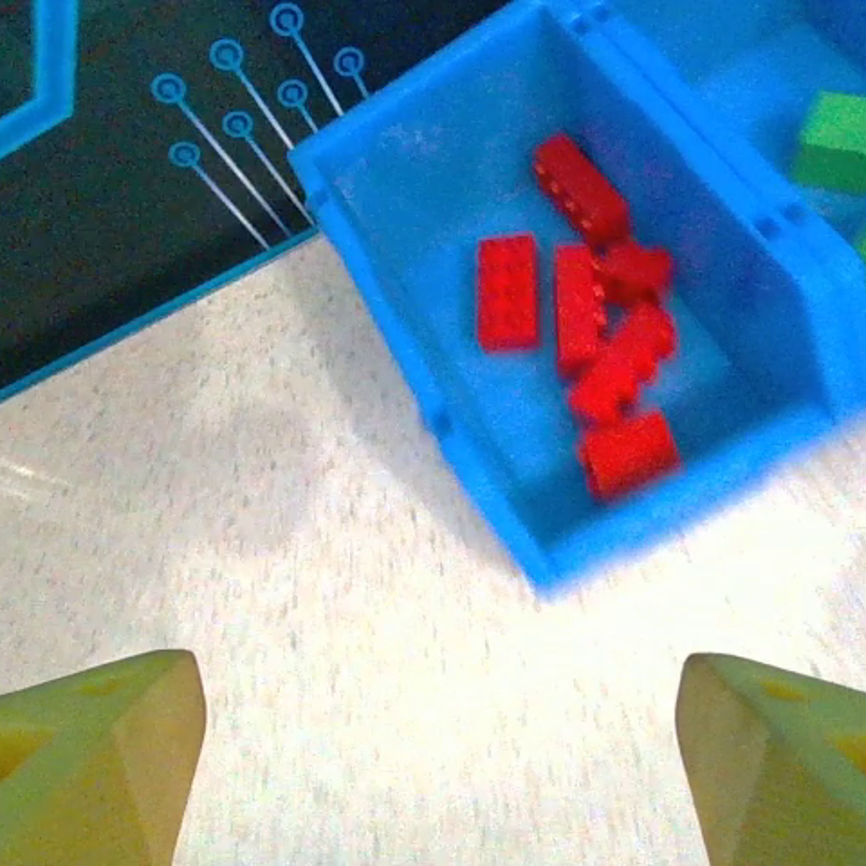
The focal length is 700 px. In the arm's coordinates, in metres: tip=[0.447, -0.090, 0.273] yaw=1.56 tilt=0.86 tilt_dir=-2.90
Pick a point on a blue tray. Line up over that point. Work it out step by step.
Blue tray: pixel (421, 172)
Where the gripper would land: (596, 692)
Gap right in the picture ~ -0.068 m
Gap up in the picture ~ 0.263 m
Picture right, in the arm's axes = (cos(yaw), sin(yaw)) = (cos(1.56), sin(1.56)) = (0.011, 1.000)
Picture up, in the arm's axes = (-sin(yaw), cos(yaw)) = (-1.000, 0.011)
Move = gap right * picture right + gap up * picture up = -0.068 * (0.011, 1.000) + 0.263 * (-1.000, 0.011) = (-0.264, -0.065) m
Goal = tip + move = (0.447, -0.090) + (-0.264, -0.065) = (0.183, -0.155) m
Length of the move = sqrt((-0.264)**2 + (-0.065)**2) = 0.272 m
Lined up already (within 0.02 m)? 0.272 >= 0.02, so no
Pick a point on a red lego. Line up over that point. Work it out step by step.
Red lego: pixel (506, 260)
Where the gripper would land: (596, 692)
Gap right in the picture ~ -0.030 m
Gap up in the picture ~ 0.225 m
Picture right, in the arm's axes = (cos(yaw), sin(yaw)) = (cos(1.56), sin(1.56)) = (0.011, 1.000)
Picture up, in the arm's axes = (-sin(yaw), cos(yaw)) = (-1.000, 0.011)
Move = gap right * picture right + gap up * picture up = -0.030 * (0.011, 1.000) + 0.225 * (-1.000, 0.011) = (-0.225, -0.028) m
Goal = tip + move = (0.447, -0.090) + (-0.225, -0.028) = (0.222, -0.118) m
Length of the move = sqrt((-0.225)**2 + (-0.028)**2) = 0.227 m
Lined up already (within 0.02 m)? 0.227 >= 0.02, so no
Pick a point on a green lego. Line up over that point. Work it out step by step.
Green lego: pixel (850, 136)
Where the gripper would land: (596, 692)
Gap right in the picture ~ 0.143 m
Gap up in the picture ~ 0.255 m
Picture right, in the arm's axes = (cos(yaw), sin(yaw)) = (cos(1.56), sin(1.56)) = (0.011, 1.000)
Picture up, in the arm's axes = (-sin(yaw), cos(yaw)) = (-1.000, 0.011)
Move = gap right * picture right + gap up * picture up = 0.143 * (0.011, 1.000) + 0.255 * (-1.000, 0.011) = (-0.253, 0.146) m
Goal = tip + move = (0.447, -0.090) + (-0.253, 0.146) = (0.194, 0.056) m
Length of the move = sqrt((-0.253)**2 + 0.146**2) = 0.292 m
Lined up already (within 0.02 m)? 0.292 >= 0.02, so no
